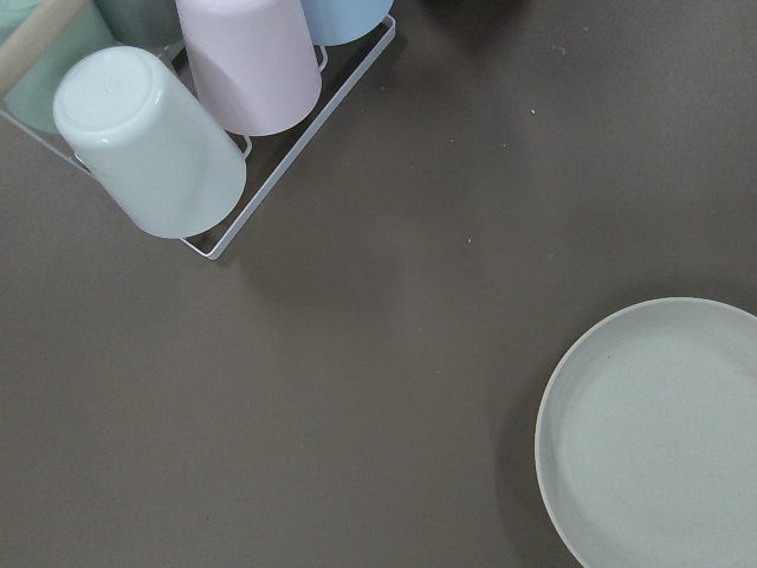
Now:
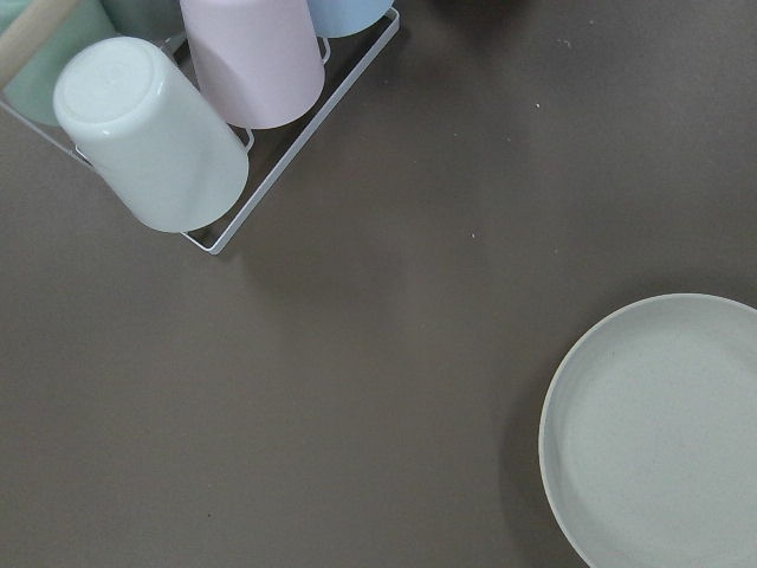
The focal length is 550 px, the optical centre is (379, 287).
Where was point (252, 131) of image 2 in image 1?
[250, 138]
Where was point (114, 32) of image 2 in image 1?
[113, 41]
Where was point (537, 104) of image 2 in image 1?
[532, 110]
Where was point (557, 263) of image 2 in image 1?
[553, 267]
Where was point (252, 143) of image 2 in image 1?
[250, 150]
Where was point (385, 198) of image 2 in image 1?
[381, 203]
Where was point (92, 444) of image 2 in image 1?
[92, 448]
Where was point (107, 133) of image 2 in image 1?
[106, 141]
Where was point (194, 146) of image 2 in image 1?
[192, 153]
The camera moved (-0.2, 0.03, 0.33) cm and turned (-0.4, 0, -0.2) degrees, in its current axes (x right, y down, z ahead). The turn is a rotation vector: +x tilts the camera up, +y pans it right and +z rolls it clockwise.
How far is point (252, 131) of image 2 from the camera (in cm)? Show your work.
In image 1: (250, 138)
Lens distortion: small
Without the rotation = (250, 138) rotated by (0.4, 0, 0.2) degrees = (250, 133)
Disparity in x = 250 − 252 = -2 px, too small to triangulate
Depth ≈ 41.0 cm
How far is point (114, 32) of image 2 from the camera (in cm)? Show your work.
In image 1: (113, 41)
Lens distortion: small
Without the rotation = (113, 41) rotated by (0.4, 0, 0.2) degrees = (113, 35)
Disparity in y = 35 − 32 = 3 px, too small to triangulate
Depth ≈ 32.7 cm
